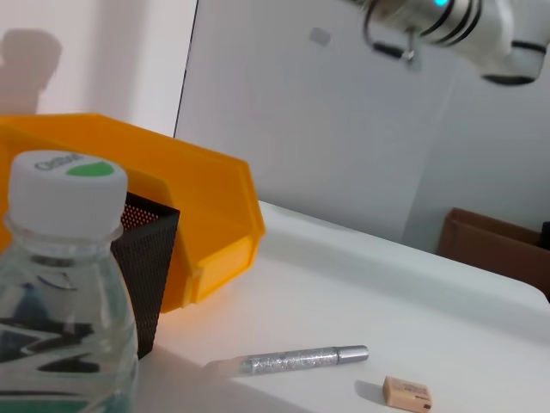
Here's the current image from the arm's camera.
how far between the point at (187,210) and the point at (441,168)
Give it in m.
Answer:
~2.115m
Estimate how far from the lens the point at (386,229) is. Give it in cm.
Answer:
~81.2cm
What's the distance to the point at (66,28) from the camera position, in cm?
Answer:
~54.3cm
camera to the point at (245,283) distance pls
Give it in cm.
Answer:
~52.0cm
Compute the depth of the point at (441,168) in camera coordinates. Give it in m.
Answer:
~2.425m
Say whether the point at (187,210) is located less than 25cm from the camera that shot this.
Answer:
no
